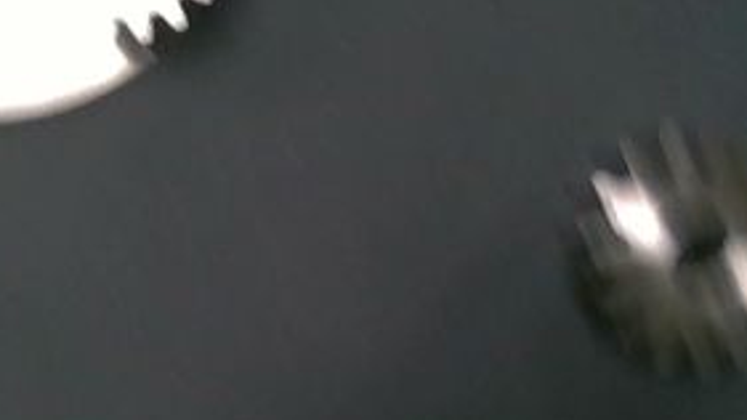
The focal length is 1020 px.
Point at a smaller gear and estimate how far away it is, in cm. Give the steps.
Location: (695, 245)
Edge pixels: (669, 125), (712, 374)
Size in the image = sqrt((712 - 669)^2 + (374 - 125)^2) = 253 px
Physical size: about 6.1 cm
Depth = focal length * physical size / size in the image = 1020 * 6.1 / 253 = 24.6 cm
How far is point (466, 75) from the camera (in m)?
0.250
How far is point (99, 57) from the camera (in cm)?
24.3
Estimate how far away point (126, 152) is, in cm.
25.1
